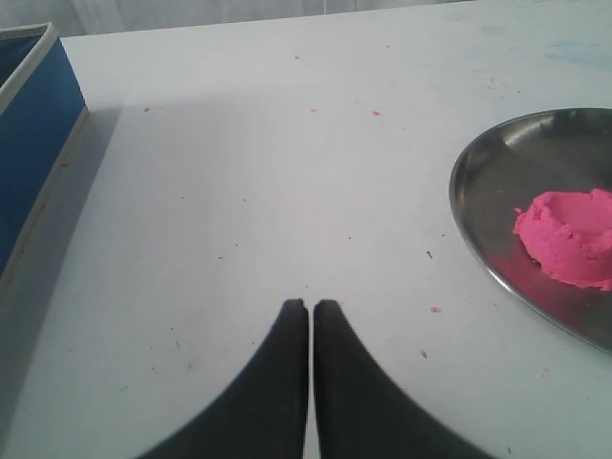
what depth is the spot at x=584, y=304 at 28 cm.
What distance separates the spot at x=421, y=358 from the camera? 26 cm.
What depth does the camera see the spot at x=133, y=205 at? 38 cm.
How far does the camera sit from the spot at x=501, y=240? 32 cm.
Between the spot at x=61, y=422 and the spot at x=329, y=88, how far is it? 39 cm.
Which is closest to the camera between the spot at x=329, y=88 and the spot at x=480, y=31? The spot at x=329, y=88.
